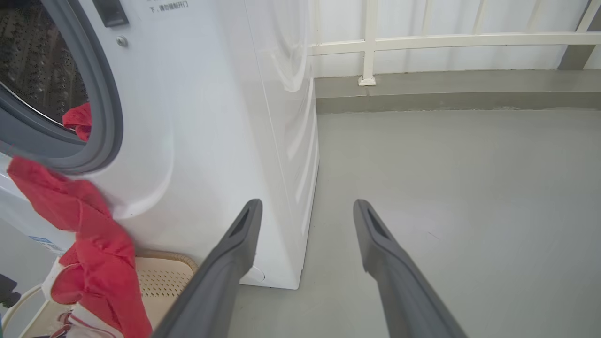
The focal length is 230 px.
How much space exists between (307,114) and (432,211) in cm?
40.6

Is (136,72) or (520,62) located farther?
(520,62)

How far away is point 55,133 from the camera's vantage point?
0.355 metres

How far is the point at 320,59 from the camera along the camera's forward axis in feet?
3.721

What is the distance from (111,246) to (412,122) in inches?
40.01

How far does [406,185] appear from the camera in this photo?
0.673 metres

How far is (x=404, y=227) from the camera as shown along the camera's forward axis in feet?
1.861

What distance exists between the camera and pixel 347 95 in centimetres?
101.7

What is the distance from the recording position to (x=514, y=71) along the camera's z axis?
103.5 cm

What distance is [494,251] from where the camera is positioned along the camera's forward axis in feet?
1.614

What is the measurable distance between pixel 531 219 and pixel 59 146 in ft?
3.180

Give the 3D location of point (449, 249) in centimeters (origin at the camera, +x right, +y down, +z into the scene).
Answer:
(33.4, 14.1, 50.9)

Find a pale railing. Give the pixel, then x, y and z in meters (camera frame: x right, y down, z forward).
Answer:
[422, 42], at (0.527, -0.626, 0.971)

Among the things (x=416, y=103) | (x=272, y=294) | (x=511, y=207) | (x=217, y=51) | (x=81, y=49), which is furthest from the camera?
(x=416, y=103)

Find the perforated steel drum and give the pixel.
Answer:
(37, 70)

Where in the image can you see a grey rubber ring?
[105, 117]

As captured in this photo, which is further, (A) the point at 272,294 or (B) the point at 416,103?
(B) the point at 416,103

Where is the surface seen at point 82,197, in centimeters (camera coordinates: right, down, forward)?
(-31.7, 1.6, 32.2)

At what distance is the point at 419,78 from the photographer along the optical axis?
1.070 metres

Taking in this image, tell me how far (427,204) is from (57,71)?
0.961 m
